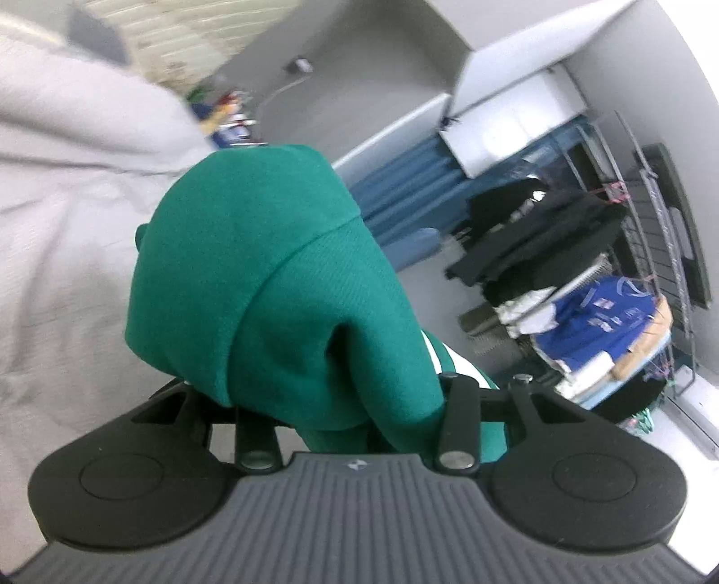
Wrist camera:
Estimate the real-world distance between the surface at (570, 33) and the surface at (565, 50).
=> approx. 1.4 feet
Which is closer to the camera if you compare the surface at (346, 103) and the surface at (266, 26)?
=> the surface at (266, 26)
Which one is less deep in the scene, the surface at (473, 71) or the surface at (441, 121)?
=> the surface at (473, 71)
I want to know how far the surface at (390, 78) is from the surface at (441, 121).
=> approx. 2.0 feet
Is the surface at (390, 78) out past 6 feet from the camera?
=> no
Compute the depth of the surface at (570, 33) in camera coordinates.
=> approx. 3.5 feet
What depth would a depth sensor at the camera report for the surface at (565, 50)?
=> approx. 4.6 feet
The surface at (346, 103) from the surface at (473, 71), distance?
=> approx. 1.9 feet
